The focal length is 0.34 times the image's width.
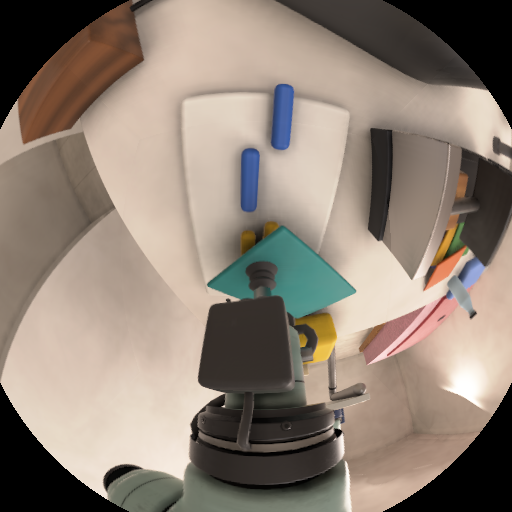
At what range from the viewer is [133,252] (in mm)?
870

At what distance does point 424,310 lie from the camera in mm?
1005

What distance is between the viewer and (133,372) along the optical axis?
0.614 meters

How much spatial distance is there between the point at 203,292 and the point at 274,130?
214 millimetres

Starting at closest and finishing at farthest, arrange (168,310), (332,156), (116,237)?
(332,156)
(116,237)
(168,310)

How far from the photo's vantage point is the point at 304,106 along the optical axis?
0.086 metres

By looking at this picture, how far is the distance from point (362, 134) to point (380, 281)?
218 mm

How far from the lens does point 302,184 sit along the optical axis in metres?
0.126

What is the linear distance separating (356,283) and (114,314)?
1.002 meters

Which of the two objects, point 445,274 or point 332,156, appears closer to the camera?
point 332,156

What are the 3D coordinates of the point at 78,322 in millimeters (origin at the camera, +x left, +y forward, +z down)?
(764, 414, 286)

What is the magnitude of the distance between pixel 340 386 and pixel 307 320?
4.133m

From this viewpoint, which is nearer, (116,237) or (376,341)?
(116,237)

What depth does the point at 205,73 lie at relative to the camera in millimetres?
74

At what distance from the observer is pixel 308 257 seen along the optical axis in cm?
12.1

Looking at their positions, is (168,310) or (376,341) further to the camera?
(376,341)

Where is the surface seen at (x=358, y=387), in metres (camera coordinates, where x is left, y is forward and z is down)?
(-0.344, 0.385, 0.442)

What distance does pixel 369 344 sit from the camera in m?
2.193

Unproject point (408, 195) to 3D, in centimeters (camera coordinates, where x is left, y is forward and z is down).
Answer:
(-11.5, 8.8, -4.6)

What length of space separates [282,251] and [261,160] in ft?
0.227

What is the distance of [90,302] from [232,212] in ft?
2.840

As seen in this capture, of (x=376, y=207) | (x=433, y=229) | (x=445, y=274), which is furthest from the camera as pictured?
(x=445, y=274)

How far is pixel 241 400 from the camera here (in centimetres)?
5.3
